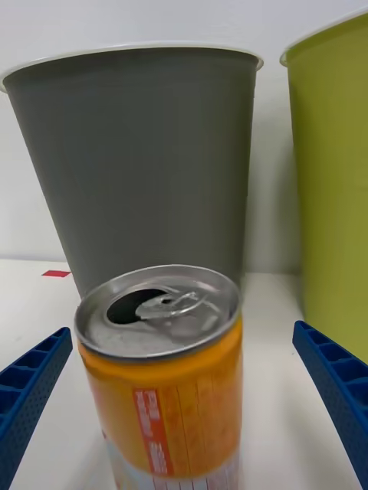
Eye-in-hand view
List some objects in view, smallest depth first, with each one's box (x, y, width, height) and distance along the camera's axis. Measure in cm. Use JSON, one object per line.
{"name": "orange soda can", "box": [75, 265, 167, 225], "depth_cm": 7.5}
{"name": "green trash bin", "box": [281, 13, 87, 349], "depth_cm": 17.2}
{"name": "gray trash bin", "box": [3, 47, 258, 249], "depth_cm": 19.0}
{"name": "red tape piece", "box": [42, 270, 29, 8], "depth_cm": 46.6}

